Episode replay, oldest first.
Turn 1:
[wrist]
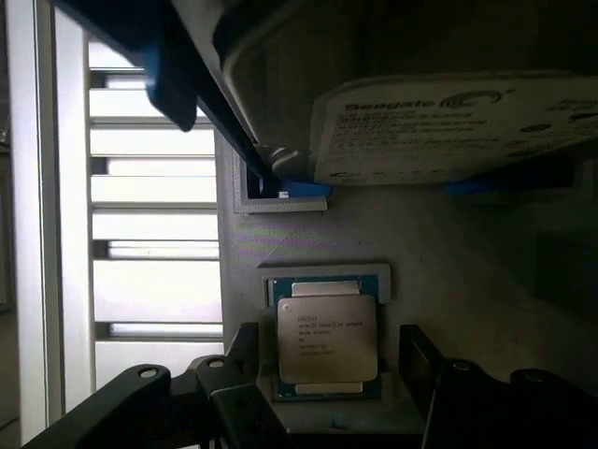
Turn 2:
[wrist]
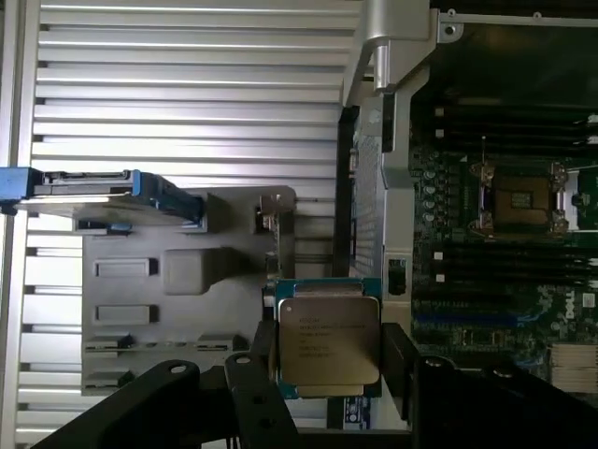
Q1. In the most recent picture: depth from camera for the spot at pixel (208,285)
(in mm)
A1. 240 millimetres

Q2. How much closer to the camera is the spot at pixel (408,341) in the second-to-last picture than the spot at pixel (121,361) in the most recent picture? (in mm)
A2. 228 millimetres

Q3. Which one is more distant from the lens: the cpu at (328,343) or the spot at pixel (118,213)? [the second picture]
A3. the spot at pixel (118,213)

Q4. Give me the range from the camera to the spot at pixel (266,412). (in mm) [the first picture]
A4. 78 millimetres

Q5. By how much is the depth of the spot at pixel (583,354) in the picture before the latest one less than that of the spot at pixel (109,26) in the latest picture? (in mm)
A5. 226 millimetres

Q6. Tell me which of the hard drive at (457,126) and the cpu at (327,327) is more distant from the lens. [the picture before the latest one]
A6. the cpu

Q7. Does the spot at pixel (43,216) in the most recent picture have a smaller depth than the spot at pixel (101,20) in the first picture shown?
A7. no

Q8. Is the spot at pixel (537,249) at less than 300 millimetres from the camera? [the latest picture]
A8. no

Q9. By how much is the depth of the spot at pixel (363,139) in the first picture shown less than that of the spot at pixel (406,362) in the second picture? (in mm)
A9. 39 millimetres

